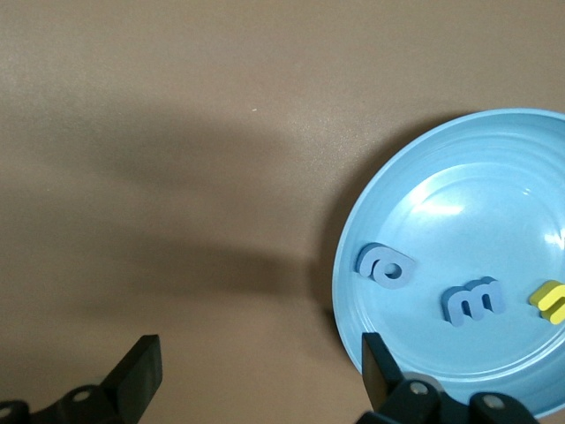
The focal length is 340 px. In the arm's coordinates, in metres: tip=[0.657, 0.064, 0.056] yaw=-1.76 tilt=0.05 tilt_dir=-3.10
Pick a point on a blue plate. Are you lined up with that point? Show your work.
Blue plate: at (468, 200)
Going straight down, the gripper lands at: (265, 291)
Gap right in the picture ≈ 0.125 m
Gap up in the picture ≈ 0.058 m
Picture right, in the arm's axes = (cos(yaw), sin(yaw)) = (cos(-1.76), sin(-1.76)) = (-0.188, -0.982)
Picture up, in the arm's axes = (-sin(yaw), cos(yaw)) = (0.982, -0.188)
Move = gap right · picture right + gap up · picture up = 0.125 · (-0.188, -0.982) + 0.058 · (0.982, -0.188) = (0.033, -0.134) m
New position = tip + move = (0.657, 0.064) + (0.033, -0.134) = (0.690, -0.070) m
Distance to move = √(0.033² + (-0.134)²) = 0.138 m
Lined up (within 0.02 m)? 0.138 ≥ 0.02, so no
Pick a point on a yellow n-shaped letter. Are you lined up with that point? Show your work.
Yellow n-shaped letter: at (548, 298)
Going straight down, the gripper lands at: (265, 291)
Gap right in the picture ≈ 0.181 m
Gap up in the picture ≈ -0.006 m
Picture right, in the arm's axes = (cos(yaw), sin(yaw)) = (cos(-1.76), sin(-1.76)) = (-0.188, -0.982)
Picture up, in the arm's axes = (-sin(yaw), cos(yaw)) = (0.982, -0.188)
Move = gap right · picture right + gap up · picture up = 0.181 · (-0.188, -0.982) + (-0.006) · (0.982, -0.188) = (-0.040, -0.177) m
New position = tip + move = (0.657, 0.064) + (-0.040, -0.177) = (0.617, -0.113) m
Distance to move = √((-0.040)² + (-0.177)²) = 0.181 m
Lined up (within 0.02 m)? 0.181 ≥ 0.02, so no
